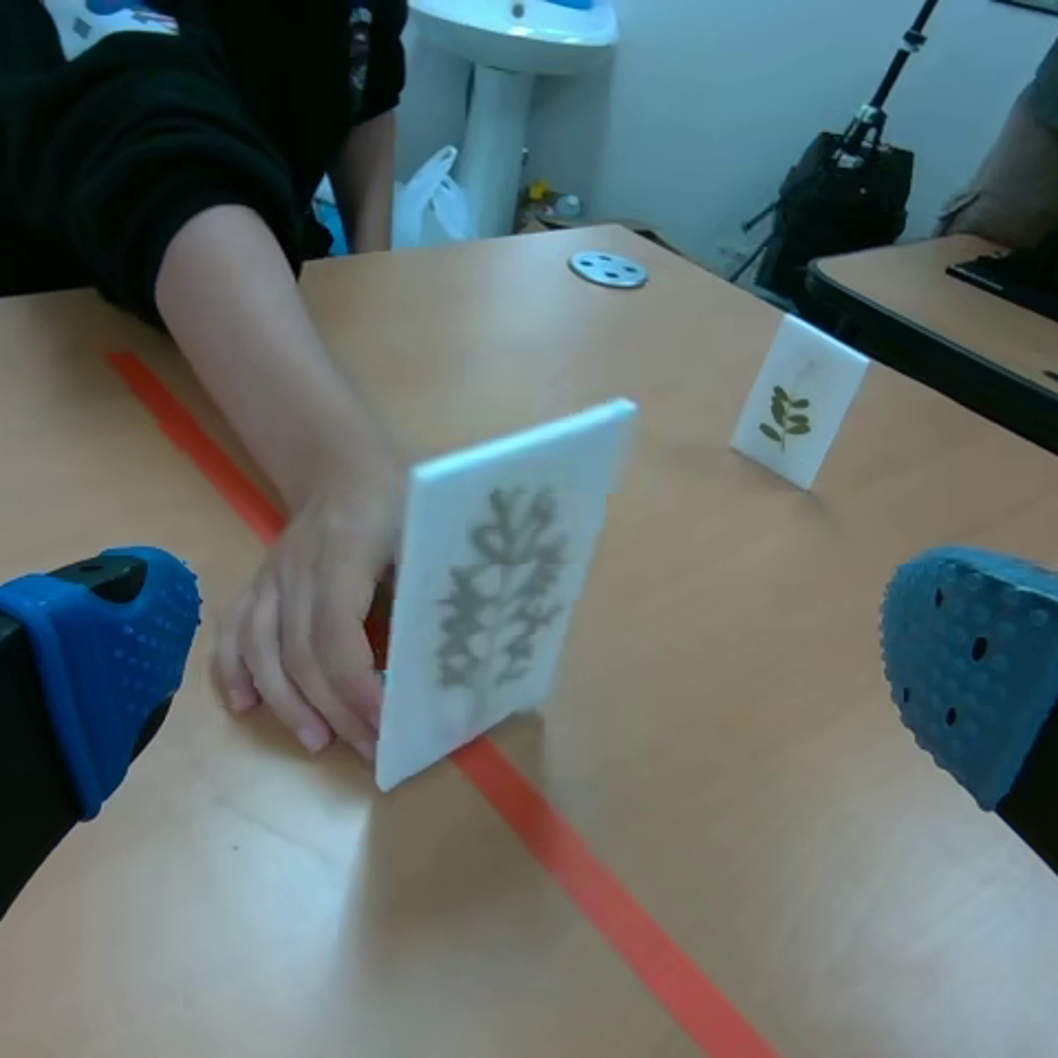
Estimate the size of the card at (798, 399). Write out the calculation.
Physical size: about 9.6 cm
Edge pixels: (765, 466), (830, 336)
Size in the image = sqrt((830 - 765)^2 + (466 - 336)^2) = 145 px
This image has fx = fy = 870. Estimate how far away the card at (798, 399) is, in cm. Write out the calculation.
Depth = focal length * physical size / size in the image = 870 * 9.6 / 145 = 57.6 cm
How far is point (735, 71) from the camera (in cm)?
228.3
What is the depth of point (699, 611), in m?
0.458
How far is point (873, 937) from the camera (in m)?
0.326
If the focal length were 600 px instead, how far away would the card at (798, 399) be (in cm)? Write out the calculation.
Depth = focal length * physical size / size in the image = 600 * 9.6 / 145 = 39.7 cm
